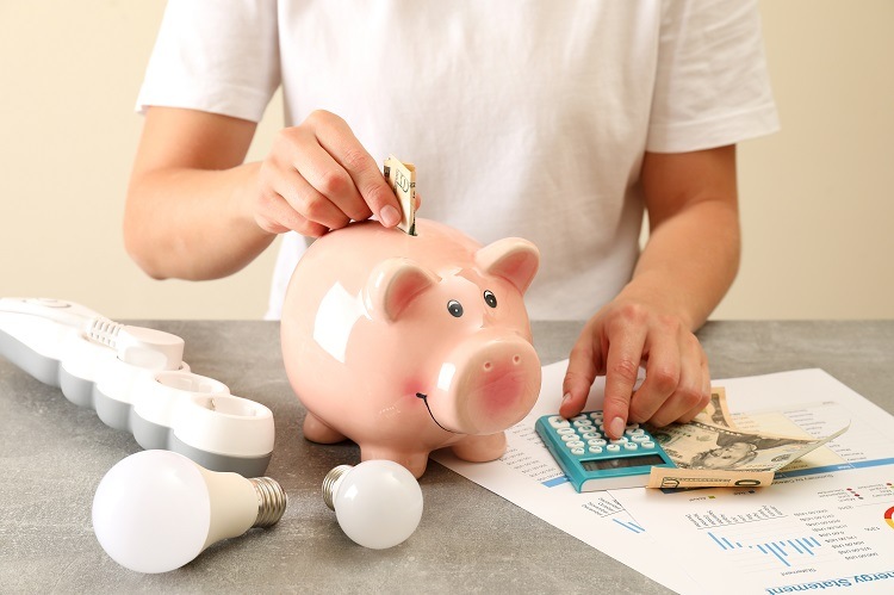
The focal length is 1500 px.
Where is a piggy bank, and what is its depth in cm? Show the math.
Pixel: (413, 340)
Endpoints: (281, 318), (539, 366)
Apparent span = √((539 - 281)² + (366 - 318)²) = 262 px
Actual span ≈ 14.7 cm
Depth = focal length × actual span / apparent span = 1500 × 14.7 / 262 = 84.2 cm
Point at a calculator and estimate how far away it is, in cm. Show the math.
Pixel: (601, 452)
Endpoints: (534, 427), (675, 466)
Apparent span = √((675 - 534)² + (466 - 427)²) = 146 px
Actual span ≈ 8.8 cm
Depth = focal length × actual span / apparent span = 1500 × 8.8 / 146 = 90.4 cm
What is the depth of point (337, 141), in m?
0.88
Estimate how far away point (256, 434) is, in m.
0.85
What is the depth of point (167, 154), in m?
1.16
